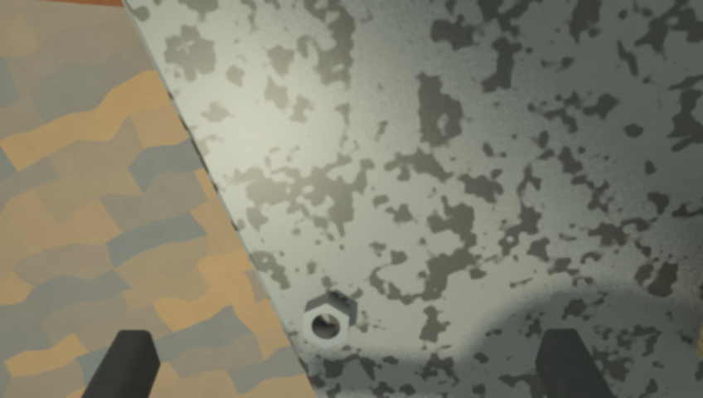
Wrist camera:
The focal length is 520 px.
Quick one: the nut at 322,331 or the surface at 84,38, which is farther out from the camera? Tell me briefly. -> The surface at 84,38, it's more distant.
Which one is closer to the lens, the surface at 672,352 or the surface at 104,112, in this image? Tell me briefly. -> The surface at 672,352 is closer to the camera.
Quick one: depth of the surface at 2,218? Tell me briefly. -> Its depth is about 92.1 cm.
